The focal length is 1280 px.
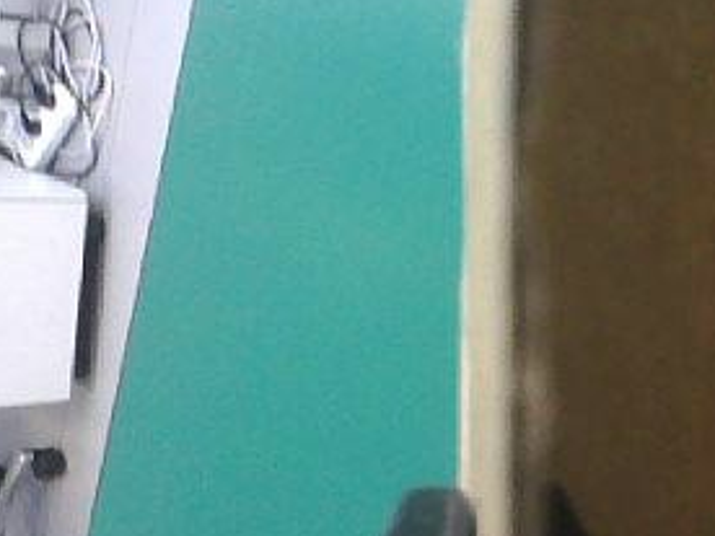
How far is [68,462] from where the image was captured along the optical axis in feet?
10.007

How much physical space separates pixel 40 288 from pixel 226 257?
2.431 meters

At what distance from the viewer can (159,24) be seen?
2.534 metres

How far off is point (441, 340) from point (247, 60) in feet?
0.513

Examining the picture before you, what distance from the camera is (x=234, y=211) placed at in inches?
20.03

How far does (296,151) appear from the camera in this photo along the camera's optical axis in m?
0.470

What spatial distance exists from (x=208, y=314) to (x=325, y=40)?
13.4 cm

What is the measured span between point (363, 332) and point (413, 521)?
0.332 m

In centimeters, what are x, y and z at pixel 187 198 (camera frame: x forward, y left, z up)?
(54.0, 7.0, 2.9)

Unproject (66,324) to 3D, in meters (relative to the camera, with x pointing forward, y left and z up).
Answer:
(2.914, 0.639, -0.125)

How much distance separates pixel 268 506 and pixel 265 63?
16.9 centimetres

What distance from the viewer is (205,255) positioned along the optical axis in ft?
1.736

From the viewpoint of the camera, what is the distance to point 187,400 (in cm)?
54.7

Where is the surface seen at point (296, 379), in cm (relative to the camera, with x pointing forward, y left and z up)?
(47.4, 2.2, -4.1)

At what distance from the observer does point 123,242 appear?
271.0 cm

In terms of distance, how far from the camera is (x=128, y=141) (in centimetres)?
266.2

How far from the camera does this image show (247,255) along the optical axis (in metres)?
0.502

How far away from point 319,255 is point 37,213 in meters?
2.437
